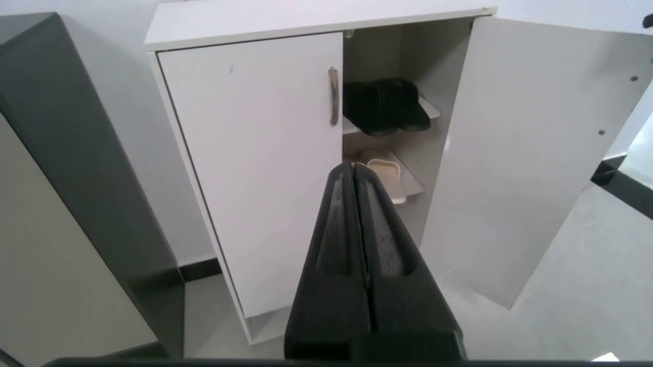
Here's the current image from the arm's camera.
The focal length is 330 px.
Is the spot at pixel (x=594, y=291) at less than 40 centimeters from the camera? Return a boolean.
False
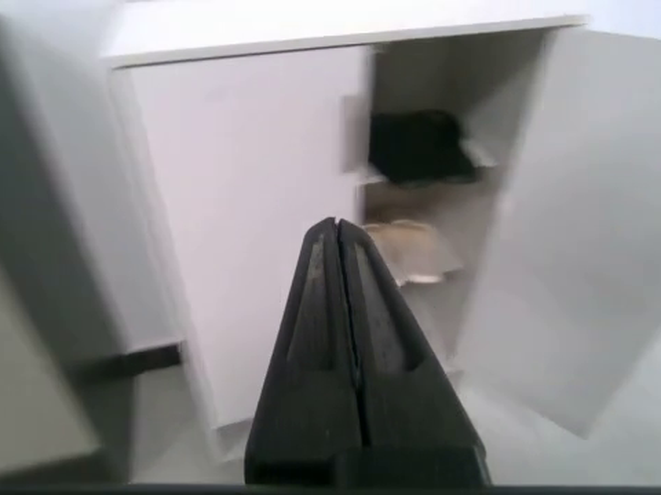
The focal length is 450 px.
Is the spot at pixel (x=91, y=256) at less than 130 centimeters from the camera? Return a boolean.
True
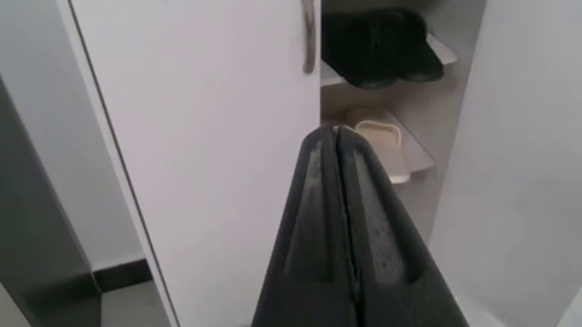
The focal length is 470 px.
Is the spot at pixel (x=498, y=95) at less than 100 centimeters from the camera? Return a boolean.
True
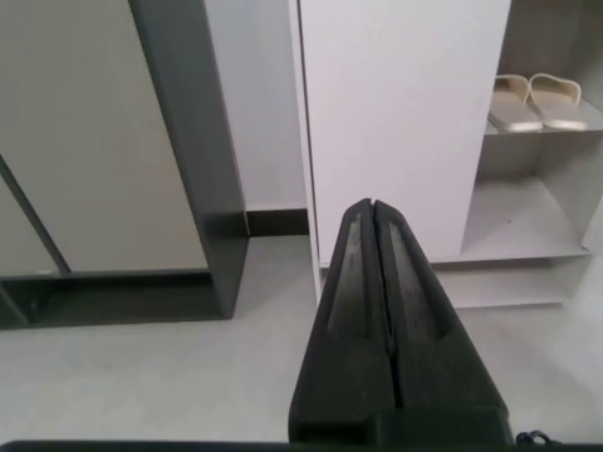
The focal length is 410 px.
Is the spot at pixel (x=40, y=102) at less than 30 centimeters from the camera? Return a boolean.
False
